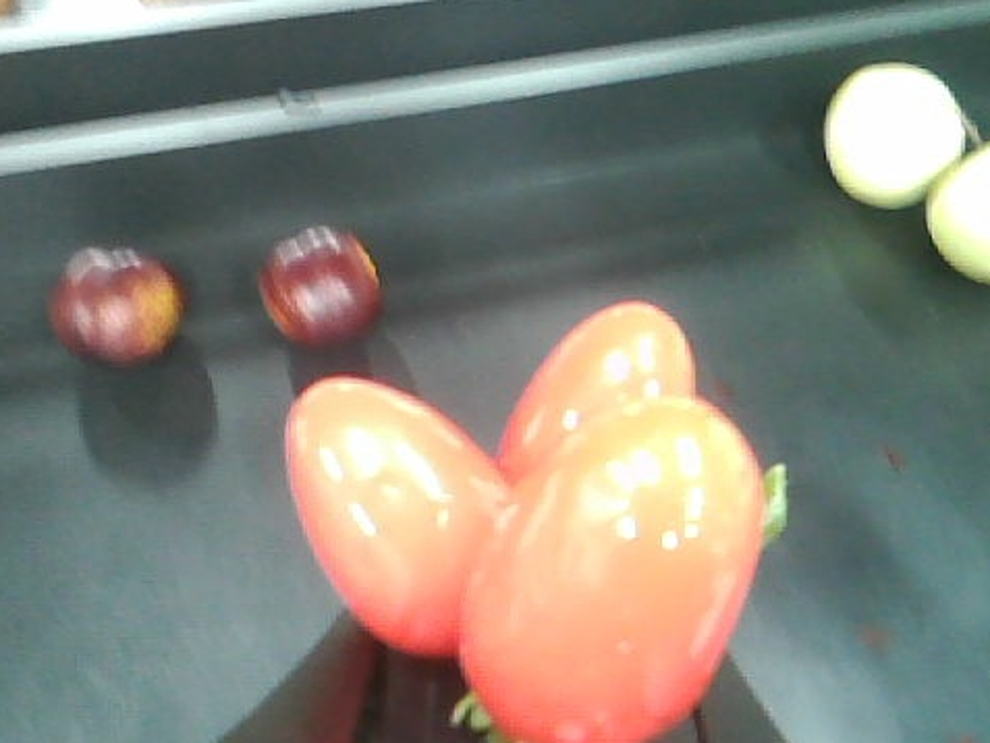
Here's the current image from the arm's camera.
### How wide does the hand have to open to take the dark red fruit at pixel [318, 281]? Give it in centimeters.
6.2

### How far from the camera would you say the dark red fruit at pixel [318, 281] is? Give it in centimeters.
54.5

